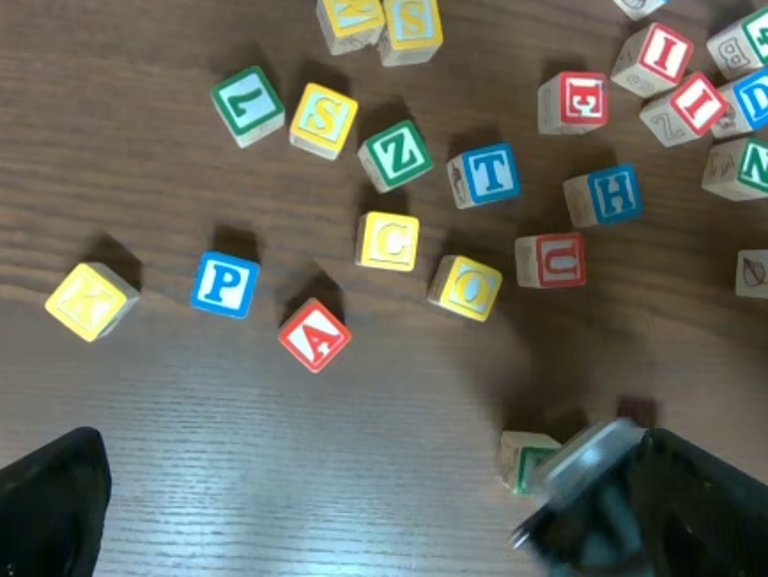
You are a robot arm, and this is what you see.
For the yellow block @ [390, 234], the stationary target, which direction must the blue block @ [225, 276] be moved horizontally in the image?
right
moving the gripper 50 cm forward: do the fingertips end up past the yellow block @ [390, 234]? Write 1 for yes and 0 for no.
1
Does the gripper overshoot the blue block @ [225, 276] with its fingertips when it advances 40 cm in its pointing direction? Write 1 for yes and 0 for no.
1
